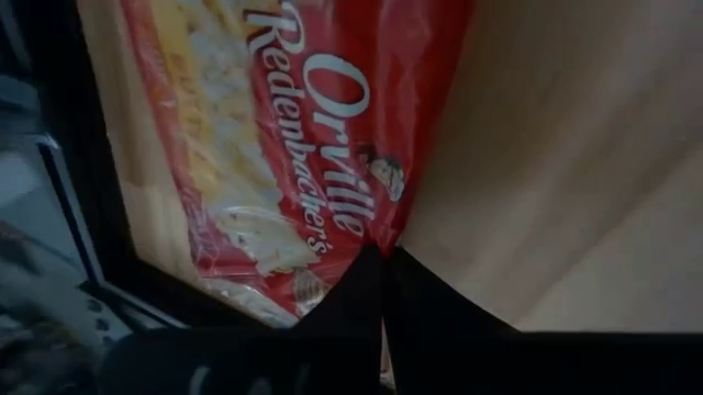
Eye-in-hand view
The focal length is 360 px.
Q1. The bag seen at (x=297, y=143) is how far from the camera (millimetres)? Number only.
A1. 99

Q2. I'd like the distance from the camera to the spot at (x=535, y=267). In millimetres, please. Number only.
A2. 104

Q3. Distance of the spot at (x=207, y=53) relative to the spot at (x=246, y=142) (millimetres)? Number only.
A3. 26

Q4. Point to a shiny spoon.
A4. not in view

